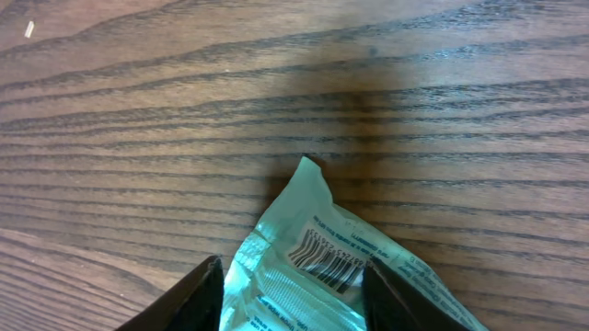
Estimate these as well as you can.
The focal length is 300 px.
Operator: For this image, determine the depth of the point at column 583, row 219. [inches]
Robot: 4 in
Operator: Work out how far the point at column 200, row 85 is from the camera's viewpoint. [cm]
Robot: 12 cm
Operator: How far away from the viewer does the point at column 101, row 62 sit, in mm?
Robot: 126 mm
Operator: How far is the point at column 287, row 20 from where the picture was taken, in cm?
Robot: 10 cm
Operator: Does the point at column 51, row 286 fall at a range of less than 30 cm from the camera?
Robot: yes
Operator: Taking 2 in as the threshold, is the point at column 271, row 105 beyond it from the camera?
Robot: yes
